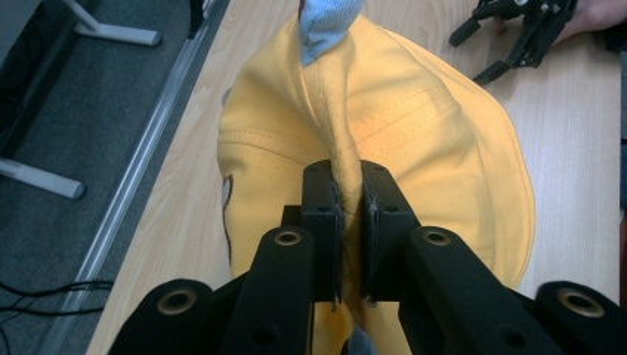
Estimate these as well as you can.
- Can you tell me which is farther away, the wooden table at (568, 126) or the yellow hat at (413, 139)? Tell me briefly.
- The wooden table.
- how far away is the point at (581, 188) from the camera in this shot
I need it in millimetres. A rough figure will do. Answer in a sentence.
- The camera is 371 mm from the point at (581, 188).
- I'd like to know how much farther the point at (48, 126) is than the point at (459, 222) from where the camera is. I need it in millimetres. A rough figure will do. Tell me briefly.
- About 1295 mm.
